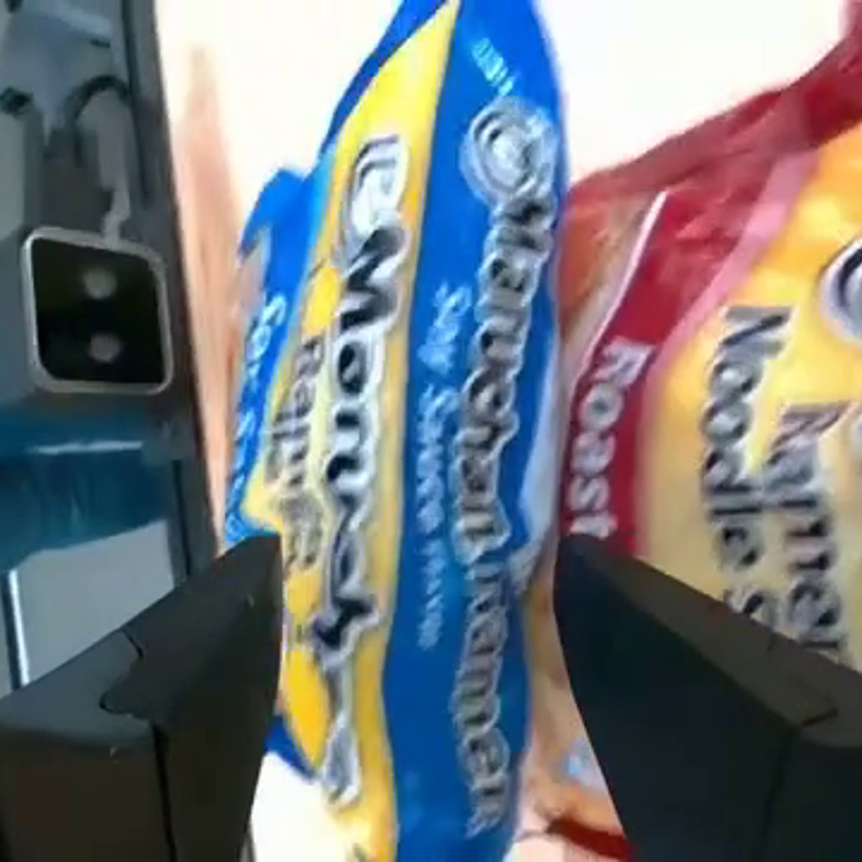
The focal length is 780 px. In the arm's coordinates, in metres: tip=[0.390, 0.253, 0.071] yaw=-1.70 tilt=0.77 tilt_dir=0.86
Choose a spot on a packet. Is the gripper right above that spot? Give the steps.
Packet: pixel (396, 410)
Spot straight below the gripper: (424, 570)
Error right in the picture ≈ 0.000 m
Error up in the picture ≈ 0.022 m
Picture right, in the arm's axes = (cos(yaw), sin(yaw)) = (cos(-1.70), sin(-1.70)) = (-0.129, -0.992)
Picture up, in the arm's axes = (-sin(yaw), cos(yaw)) = (0.992, -0.129)
Move = error right × picture right + error up × picture up = 0.000 × (-0.129, -0.992) + 0.022 × (0.992, -0.129) = (0.022, -0.003) m
Target = tip + move = (0.390, 0.253) + (0.022, -0.003) = (0.412, 0.250) m
Length of the move = √(0.022² + (-0.003)²) = 0.022 m
Lined up (within 0.02 m)? 0.022 ≥ 0.02, so no
